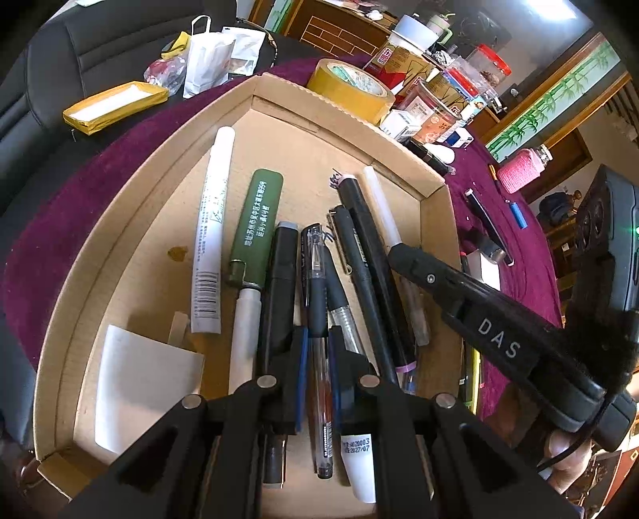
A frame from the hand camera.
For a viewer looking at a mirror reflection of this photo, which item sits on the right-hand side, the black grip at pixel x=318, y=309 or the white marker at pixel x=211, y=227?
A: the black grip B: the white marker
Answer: B
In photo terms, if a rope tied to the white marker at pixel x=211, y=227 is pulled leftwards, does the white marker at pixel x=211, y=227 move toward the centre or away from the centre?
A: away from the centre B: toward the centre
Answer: A
